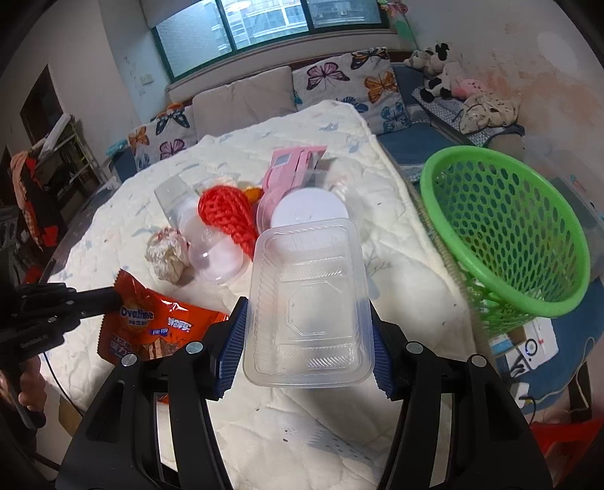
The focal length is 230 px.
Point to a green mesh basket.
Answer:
(505, 233)

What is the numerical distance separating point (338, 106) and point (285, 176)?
1.293 feet

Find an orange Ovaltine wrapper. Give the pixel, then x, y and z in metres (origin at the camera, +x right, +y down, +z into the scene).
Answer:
(151,328), at (-0.122, 0.068, 0.149)

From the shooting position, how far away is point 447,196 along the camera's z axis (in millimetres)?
303

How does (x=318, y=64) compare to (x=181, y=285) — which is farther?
(x=318, y=64)

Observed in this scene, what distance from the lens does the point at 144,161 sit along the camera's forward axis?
1130 mm

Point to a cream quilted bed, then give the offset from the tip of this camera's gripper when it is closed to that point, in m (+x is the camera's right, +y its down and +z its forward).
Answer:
(309, 421), offset (0.003, 0.078, -0.013)

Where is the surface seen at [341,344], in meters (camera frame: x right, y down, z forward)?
(0.018, 0.049, 0.103)

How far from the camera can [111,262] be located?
0.30 m

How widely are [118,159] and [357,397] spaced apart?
194.6 cm

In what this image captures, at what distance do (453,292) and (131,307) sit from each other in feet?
0.84

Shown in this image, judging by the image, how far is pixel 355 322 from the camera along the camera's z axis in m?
0.10

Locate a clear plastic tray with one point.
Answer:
(307, 297)

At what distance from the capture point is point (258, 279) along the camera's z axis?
0.12 m

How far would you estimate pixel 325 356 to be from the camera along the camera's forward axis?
0.10 meters

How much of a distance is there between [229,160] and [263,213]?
262 millimetres

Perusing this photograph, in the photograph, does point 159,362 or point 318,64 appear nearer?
point 159,362

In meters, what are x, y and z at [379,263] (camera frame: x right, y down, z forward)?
(0.063, 0.017, 0.186)

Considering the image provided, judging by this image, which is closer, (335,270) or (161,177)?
(335,270)

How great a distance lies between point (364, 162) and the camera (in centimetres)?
29.8

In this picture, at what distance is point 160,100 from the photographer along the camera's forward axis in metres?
1.42
